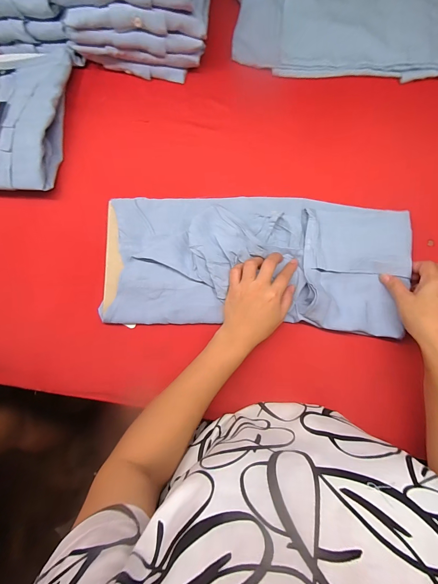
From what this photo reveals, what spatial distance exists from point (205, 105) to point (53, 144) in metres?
0.273

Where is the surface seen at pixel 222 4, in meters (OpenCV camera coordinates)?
(0.006, -0.506, 0.478)

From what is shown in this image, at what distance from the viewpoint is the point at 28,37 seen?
47.1 centimetres

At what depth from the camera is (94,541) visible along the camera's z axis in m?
0.217

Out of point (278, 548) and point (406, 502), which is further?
point (406, 502)

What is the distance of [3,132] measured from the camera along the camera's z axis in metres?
0.442

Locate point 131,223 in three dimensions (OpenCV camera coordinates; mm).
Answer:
(-145, -113, 449)

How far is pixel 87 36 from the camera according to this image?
42.2cm

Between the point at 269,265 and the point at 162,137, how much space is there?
1.026 feet

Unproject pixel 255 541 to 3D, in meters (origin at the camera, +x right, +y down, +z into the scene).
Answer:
(0.024, 0.163, 0.178)

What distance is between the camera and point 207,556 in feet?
0.559

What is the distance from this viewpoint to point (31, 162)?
0.443 m

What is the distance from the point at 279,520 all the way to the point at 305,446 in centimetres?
7.8

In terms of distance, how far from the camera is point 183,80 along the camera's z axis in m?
0.482

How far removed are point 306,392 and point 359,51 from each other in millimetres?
573

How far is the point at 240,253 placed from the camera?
402 mm

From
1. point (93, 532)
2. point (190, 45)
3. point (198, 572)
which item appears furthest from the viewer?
point (190, 45)

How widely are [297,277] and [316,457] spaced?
24.7 centimetres

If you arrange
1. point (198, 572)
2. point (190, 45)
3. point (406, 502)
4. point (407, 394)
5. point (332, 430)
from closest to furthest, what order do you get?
point (198, 572) < point (406, 502) < point (332, 430) < point (407, 394) < point (190, 45)

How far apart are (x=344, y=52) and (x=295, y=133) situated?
14.6 cm

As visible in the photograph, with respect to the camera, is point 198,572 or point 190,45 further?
point 190,45

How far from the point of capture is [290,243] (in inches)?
16.55

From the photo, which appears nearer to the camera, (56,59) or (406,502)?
(406,502)
